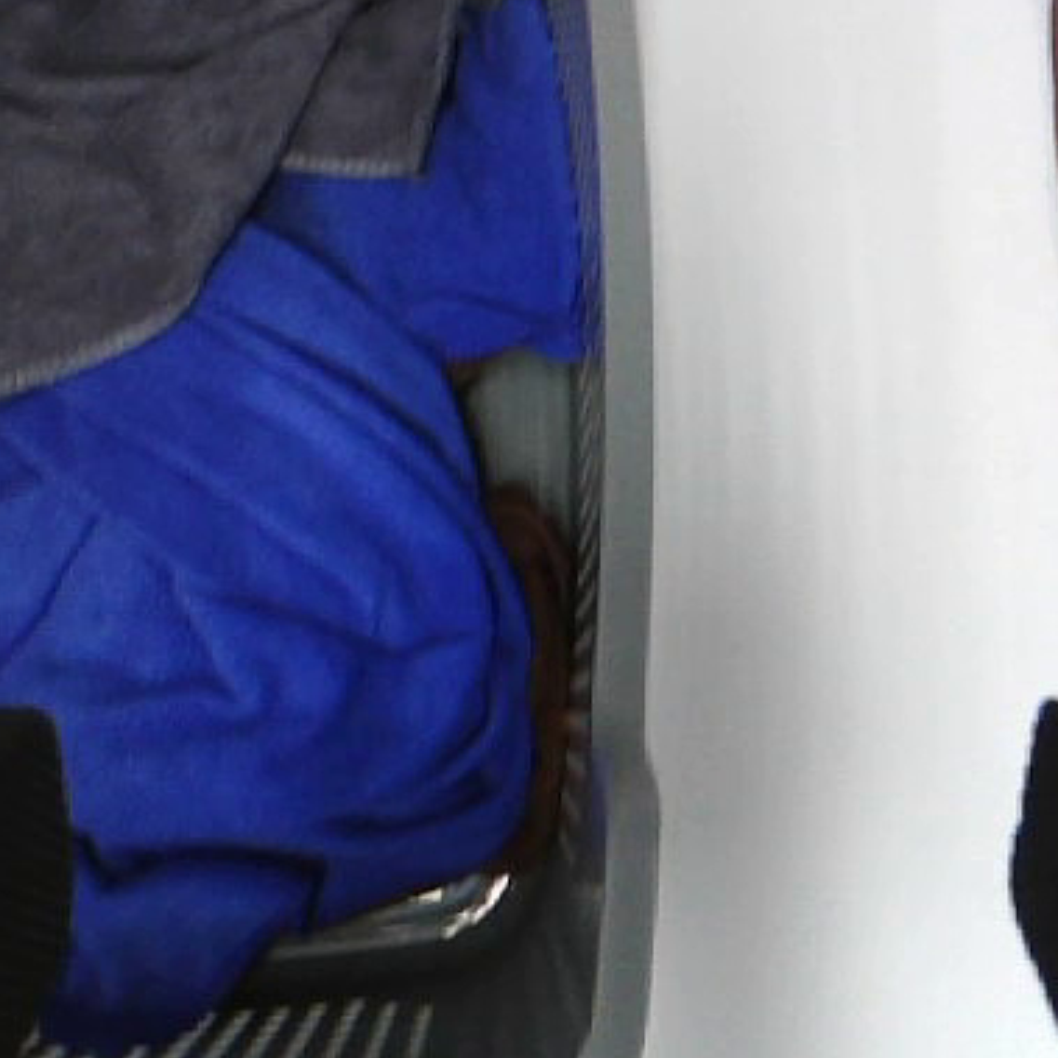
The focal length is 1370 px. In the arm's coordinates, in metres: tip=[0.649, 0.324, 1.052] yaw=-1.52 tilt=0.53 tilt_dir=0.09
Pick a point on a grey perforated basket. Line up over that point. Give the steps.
Grey perforated basket: at (456, 1031)
Where the gripper would land: (541, 710)
Offset right in the image ≈ -0.020 m
Offset up in the image ≈ -0.071 m
Image right, in the arm's axes = (cos(yaw), sin(yaw)) = (cos(-1.52), sin(-1.52)) = (0.051, -0.999)
Image up, in the arm's axes = (-sin(yaw), cos(yaw)) = (0.999, 0.051)
Move = offset right × image right + offset up × image up = -0.020 × (0.051, -0.999) + (-0.071) × (0.999, 0.051) = (-0.072, 0.016) m
Target = tip + move = (0.649, 0.324) + (-0.072, 0.016) = (0.577, 0.340) m
Length of the move = √((-0.072)² + 0.016²) = 0.074 m
Lined up to begin with (within 0.02 m)? 0.074 ≥ 0.02, so no
